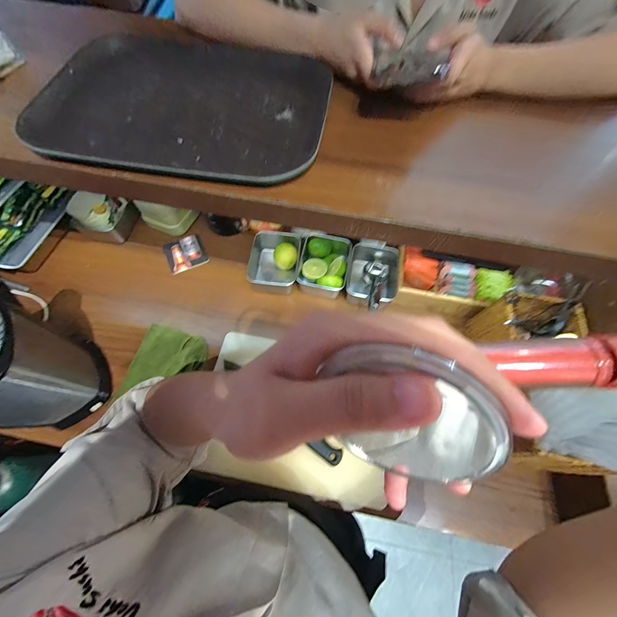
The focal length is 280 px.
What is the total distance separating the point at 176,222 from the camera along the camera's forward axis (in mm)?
673

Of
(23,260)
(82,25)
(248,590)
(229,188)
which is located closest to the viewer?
(248,590)

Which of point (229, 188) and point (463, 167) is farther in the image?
point (463, 167)

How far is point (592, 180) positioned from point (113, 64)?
0.659 meters

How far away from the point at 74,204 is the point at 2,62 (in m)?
0.293

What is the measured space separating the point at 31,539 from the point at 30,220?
2.365ft

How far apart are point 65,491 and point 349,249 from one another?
56.9 cm

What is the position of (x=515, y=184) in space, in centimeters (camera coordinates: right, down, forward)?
(27.7, -16.6, 37.3)

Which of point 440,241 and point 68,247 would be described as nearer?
point 440,241

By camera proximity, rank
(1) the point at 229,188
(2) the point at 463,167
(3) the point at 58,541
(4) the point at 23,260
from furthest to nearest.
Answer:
(4) the point at 23,260, (2) the point at 463,167, (1) the point at 229,188, (3) the point at 58,541

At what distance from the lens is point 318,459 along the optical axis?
479 millimetres

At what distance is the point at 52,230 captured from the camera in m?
0.641

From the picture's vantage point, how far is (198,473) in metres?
0.433

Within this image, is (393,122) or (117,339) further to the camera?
(117,339)

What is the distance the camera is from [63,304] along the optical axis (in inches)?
23.77

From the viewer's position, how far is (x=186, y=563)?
19.7 cm

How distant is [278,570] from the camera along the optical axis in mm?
234

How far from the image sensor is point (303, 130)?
341 mm

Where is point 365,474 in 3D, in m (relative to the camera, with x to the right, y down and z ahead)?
(0.095, 0.277, 0.465)

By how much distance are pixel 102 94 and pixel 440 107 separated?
45.0cm

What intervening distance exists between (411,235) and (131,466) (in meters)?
0.341

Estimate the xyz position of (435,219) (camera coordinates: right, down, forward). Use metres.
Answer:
(0.135, -0.095, 0.297)

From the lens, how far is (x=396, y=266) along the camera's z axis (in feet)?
2.028
